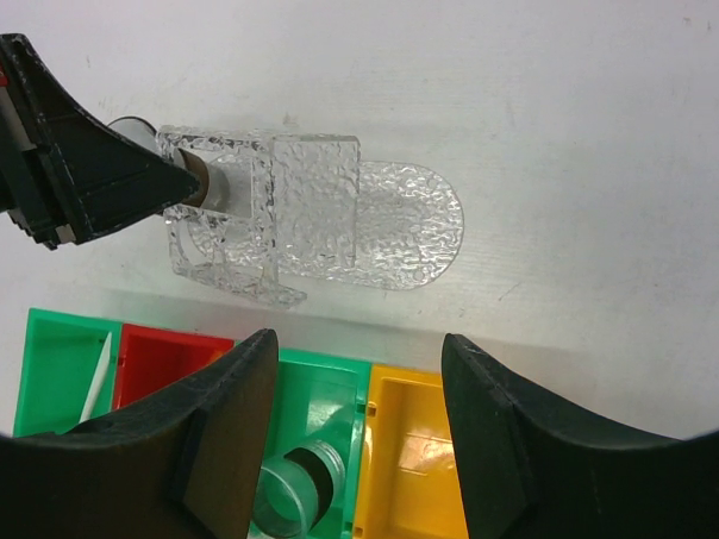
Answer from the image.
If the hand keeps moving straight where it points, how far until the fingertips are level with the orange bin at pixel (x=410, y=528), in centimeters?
1.8 centimeters
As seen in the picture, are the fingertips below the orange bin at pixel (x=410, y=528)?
no
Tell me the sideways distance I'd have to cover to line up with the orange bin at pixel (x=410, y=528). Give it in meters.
right 0.041 meters
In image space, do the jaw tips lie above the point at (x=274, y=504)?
yes
